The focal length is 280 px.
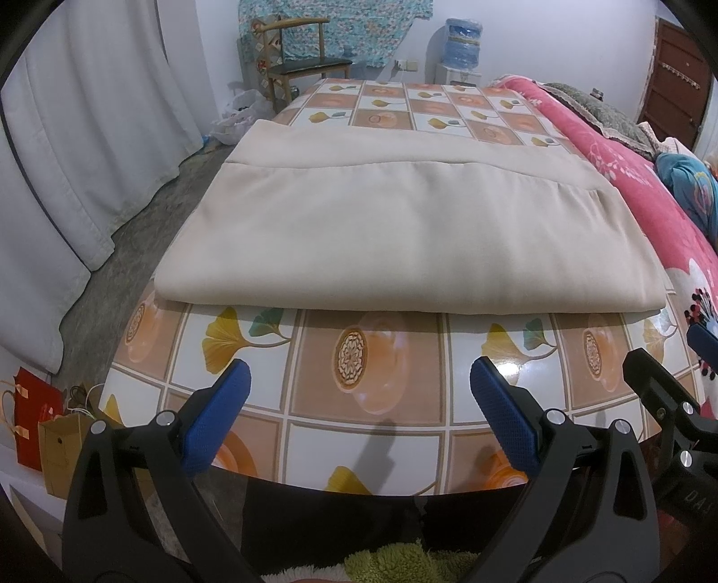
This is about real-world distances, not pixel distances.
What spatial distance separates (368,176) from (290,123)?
0.27 metres

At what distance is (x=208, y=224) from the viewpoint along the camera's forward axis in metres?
0.22

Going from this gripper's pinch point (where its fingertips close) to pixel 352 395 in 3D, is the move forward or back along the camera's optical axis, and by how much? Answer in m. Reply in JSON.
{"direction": "forward", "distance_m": 0.032}

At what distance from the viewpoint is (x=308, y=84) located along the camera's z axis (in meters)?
1.60

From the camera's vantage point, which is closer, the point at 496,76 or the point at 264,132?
the point at 264,132

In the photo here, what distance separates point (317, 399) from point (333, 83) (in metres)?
0.68

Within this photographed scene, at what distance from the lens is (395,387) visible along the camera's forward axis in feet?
0.54

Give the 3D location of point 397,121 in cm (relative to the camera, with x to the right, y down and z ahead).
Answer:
(6.0, -27.1, 39.6)

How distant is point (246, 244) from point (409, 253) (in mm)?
123

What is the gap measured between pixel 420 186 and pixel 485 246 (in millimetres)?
77

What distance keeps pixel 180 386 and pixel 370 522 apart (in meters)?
0.16

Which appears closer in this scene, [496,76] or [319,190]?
[319,190]

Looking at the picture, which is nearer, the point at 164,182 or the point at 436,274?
the point at 436,274

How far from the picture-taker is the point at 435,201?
0.646ft

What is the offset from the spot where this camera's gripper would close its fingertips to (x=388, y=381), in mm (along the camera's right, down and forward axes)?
(18, 26, 36)

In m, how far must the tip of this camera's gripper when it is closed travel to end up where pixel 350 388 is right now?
0.05

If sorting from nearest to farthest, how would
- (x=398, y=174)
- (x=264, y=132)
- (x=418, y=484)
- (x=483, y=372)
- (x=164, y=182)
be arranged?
1. (x=483, y=372)
2. (x=418, y=484)
3. (x=398, y=174)
4. (x=264, y=132)
5. (x=164, y=182)

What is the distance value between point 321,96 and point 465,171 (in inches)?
17.10

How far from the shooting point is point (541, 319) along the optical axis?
0.19m

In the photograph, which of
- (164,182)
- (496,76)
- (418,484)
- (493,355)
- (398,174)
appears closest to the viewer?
(418,484)

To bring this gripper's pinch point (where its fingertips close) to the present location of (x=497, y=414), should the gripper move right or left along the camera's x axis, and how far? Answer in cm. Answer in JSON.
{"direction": "right", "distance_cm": 4.9}

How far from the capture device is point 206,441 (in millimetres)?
65

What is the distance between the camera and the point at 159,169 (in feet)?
3.64

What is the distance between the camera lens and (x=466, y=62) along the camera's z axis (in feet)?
4.34

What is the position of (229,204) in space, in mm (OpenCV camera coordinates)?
(-125, -77, 232)

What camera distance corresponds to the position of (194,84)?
109.1cm

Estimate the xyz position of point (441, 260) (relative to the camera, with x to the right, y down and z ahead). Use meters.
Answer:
(0.051, -0.016, 0.168)
